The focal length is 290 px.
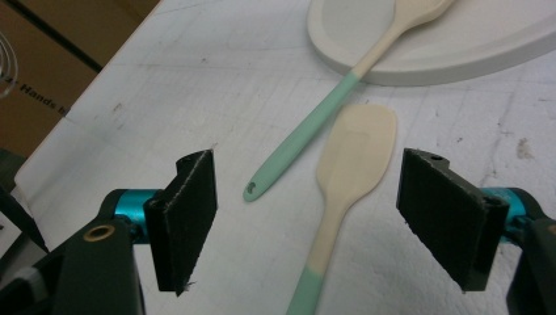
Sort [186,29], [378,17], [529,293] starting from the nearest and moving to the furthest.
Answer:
[529,293]
[378,17]
[186,29]

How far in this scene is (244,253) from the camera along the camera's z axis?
0.554ft

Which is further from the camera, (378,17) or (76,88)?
(76,88)

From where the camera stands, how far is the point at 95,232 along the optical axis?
63 mm

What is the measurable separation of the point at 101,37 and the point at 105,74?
1488 mm

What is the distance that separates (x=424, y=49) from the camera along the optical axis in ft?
0.544

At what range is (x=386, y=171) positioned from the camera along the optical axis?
0.497 ft

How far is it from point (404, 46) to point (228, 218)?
0.157m

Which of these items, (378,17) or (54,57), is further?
(54,57)

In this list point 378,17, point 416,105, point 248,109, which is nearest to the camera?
point 416,105

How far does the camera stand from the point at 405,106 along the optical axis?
16.6 centimetres

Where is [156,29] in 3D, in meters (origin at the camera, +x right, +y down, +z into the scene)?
(-0.210, -0.221, 0.492)

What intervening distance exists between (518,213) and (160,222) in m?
0.087

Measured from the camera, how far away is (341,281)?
13.4 cm

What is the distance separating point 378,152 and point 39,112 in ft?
6.587

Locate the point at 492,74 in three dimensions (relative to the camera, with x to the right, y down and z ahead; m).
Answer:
(0.114, -0.044, 0.150)

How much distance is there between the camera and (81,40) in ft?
5.294

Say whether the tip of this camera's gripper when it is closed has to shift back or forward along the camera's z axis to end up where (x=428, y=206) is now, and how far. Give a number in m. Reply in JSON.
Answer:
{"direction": "back", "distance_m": 0.029}

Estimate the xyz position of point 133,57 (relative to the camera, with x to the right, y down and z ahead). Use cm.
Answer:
(-24.3, -16.8, 47.6)

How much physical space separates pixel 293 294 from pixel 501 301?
0.279ft

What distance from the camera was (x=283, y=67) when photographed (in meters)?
0.246

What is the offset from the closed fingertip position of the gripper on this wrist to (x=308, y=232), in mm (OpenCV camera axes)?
(8, 35, 43)

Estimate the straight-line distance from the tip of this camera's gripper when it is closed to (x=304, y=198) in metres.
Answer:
0.059

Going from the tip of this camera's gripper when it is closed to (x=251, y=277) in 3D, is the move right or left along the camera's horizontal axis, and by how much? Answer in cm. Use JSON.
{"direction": "left", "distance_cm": 2.4}

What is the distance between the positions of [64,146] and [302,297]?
0.445 meters

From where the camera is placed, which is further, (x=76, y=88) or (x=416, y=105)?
(x=76, y=88)

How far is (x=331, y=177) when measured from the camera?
165 millimetres
